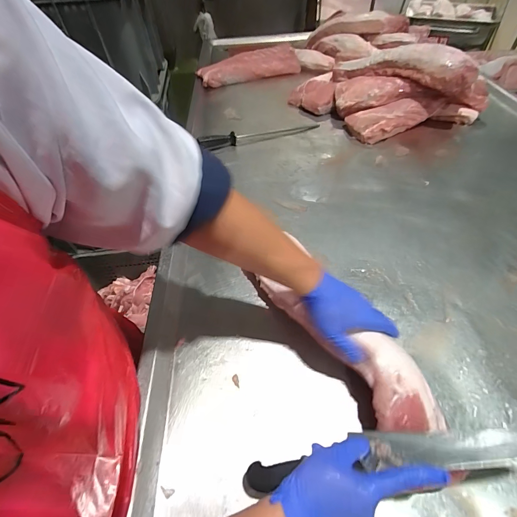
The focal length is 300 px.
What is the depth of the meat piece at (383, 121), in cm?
98.3
